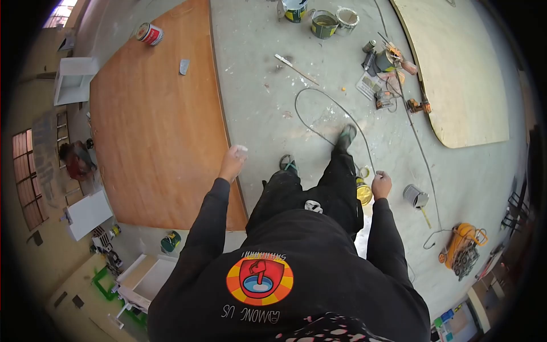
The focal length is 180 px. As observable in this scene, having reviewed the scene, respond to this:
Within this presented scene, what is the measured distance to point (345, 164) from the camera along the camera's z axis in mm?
711

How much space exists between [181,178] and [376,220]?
1267 millimetres

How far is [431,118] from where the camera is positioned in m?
0.919

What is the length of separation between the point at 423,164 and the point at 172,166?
2.056 metres

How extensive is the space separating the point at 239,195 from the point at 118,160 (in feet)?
4.193

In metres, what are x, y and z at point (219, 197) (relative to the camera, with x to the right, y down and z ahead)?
(-0.150, 0.078, 0.480)

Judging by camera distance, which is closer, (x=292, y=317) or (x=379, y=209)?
(x=292, y=317)

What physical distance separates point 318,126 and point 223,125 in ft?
2.135

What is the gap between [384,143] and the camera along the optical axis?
1.137 metres

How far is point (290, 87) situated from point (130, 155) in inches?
57.39

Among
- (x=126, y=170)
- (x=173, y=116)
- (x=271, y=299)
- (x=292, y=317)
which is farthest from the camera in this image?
(x=126, y=170)

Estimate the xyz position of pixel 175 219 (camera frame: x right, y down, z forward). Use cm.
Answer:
(-85.8, 44.0, 134.7)

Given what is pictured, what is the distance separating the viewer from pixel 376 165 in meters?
1.184

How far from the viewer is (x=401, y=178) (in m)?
1.164

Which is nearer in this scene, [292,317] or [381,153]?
[292,317]

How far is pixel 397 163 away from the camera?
1.154 metres

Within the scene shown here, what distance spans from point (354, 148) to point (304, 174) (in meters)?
0.420

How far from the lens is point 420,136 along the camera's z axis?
1.051 m

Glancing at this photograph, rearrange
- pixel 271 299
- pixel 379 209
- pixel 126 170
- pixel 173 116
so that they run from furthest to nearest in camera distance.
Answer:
pixel 126 170 → pixel 173 116 → pixel 379 209 → pixel 271 299

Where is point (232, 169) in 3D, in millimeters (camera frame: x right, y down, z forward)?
(-122, 0, 524)

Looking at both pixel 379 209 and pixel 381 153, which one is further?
pixel 381 153

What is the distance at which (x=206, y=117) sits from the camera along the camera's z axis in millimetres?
1054

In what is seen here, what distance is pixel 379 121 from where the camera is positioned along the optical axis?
1.104 metres
